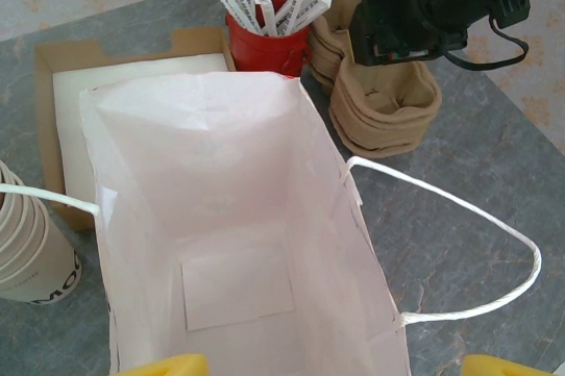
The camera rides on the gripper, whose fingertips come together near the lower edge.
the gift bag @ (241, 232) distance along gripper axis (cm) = 29.4
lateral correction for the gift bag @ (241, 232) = left
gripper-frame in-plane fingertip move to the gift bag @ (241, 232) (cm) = left: 9.3; down: 11.7
